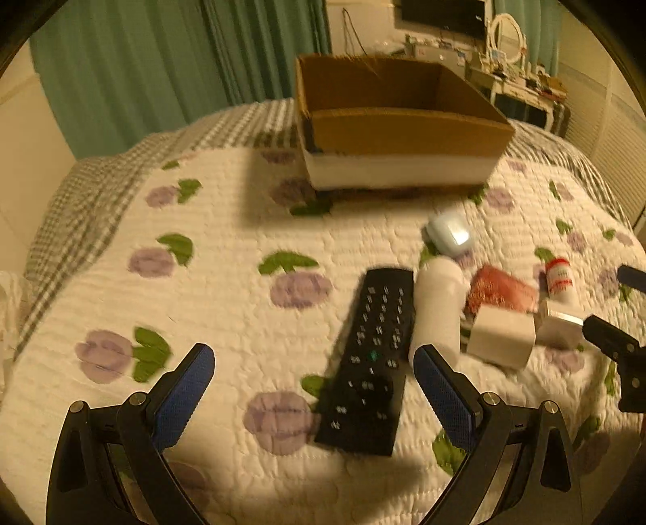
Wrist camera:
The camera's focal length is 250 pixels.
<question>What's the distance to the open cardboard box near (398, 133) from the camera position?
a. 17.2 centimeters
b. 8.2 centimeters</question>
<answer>a</answer>
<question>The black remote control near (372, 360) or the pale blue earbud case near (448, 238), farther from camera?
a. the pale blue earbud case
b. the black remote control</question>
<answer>a</answer>
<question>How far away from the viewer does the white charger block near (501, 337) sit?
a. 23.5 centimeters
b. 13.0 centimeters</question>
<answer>b</answer>
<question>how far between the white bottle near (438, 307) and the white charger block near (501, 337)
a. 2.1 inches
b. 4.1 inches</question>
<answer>a</answer>
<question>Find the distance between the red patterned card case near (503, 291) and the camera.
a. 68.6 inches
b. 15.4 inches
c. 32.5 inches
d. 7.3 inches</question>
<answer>d</answer>
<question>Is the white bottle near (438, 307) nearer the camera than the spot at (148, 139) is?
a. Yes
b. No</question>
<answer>a</answer>
